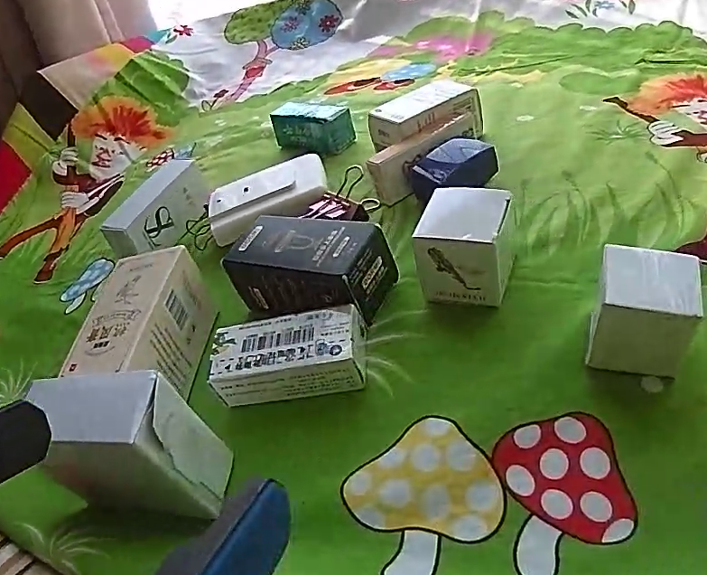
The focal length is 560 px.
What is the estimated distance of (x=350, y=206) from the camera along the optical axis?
0.34m

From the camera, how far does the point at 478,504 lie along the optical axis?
197 mm

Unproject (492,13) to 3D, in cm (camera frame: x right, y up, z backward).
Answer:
(13.9, 31.2, -56.1)

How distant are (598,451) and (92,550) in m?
0.22

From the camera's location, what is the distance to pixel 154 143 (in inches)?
23.70

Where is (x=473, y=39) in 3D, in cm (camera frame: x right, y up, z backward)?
(11.5, 26.8, -54.6)

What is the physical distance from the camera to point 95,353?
0.26m

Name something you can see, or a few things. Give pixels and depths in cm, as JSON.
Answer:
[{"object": "grey box", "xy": [132, 441], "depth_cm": 18.8}]

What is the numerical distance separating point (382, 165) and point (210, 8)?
0.58 metres

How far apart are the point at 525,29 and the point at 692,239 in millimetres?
372

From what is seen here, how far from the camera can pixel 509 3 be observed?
557 millimetres

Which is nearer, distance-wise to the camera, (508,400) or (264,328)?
(508,400)

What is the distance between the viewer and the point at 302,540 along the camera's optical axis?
0.21m

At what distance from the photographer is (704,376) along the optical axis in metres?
0.20

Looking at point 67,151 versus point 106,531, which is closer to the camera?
point 106,531

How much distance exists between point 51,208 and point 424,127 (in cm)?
41.6

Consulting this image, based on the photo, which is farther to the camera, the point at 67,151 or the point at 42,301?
the point at 67,151

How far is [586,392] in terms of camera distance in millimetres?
215
